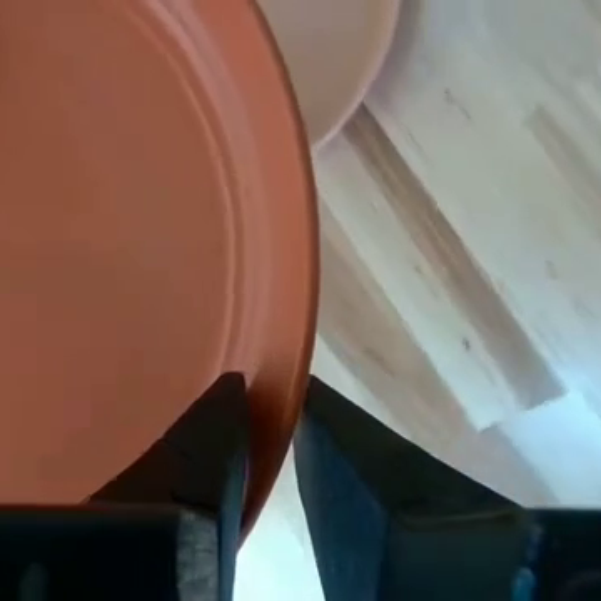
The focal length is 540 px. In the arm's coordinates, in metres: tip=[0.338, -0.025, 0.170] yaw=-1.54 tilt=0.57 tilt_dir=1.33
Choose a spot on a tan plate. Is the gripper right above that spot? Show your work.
Tan plate: at (333, 34)
Going straight down, the gripper lands at: (276, 399)
Gap right in the picture: about -0.057 m (measured parallel to the ground, though from here the point appears right of the landing spot)
Gap up in the picture: about 0.116 m
Picture right, in the arm's axes = (cos(yaw), sin(yaw)) = (cos(-1.54), sin(-1.54)) = (0.031, -1.000)
Picture up, in the arm's axes = (-sin(yaw), cos(yaw)) = (1.000, 0.031)
Move = gap right * picture right + gap up * picture up = -0.057 * (0.031, -1.000) + 0.116 * (1.000, 0.031) = (0.114, 0.061) m
Goal = tip + move = (0.338, -0.025) + (0.114, 0.061) = (0.452, 0.036) m
Length of the move = sqrt(0.114^2 + 0.061^2) = 0.129 m
Lined up (within 0.02 m)? 0.129 >= 0.02, so no
